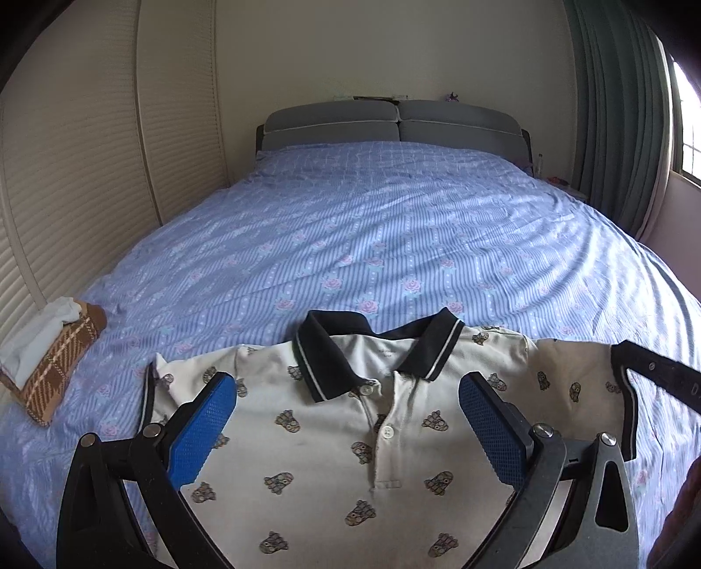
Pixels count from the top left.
In camera coordinates, the surface at x=281, y=121 has a depth of 150.3cm.
Comparing the surface at x=377, y=455 and the surface at x=192, y=159, the smaller distance from the camera belongs to the surface at x=377, y=455.
Measured in 3D, the distance from the surface at x=316, y=446 to the surface at x=192, y=159 is 197.4cm.
The actual distance between the surface at x=334, y=161 and the surface at x=281, y=121 is close to 75.4cm.
Between the surface at x=316, y=446 and the surface at x=334, y=161, the nearer to the camera turns out to be the surface at x=316, y=446.
The distance from the camera to the surface at x=231, y=425 is 20.8cm.
The depth at the surface at x=381, y=146 is 126.4cm.
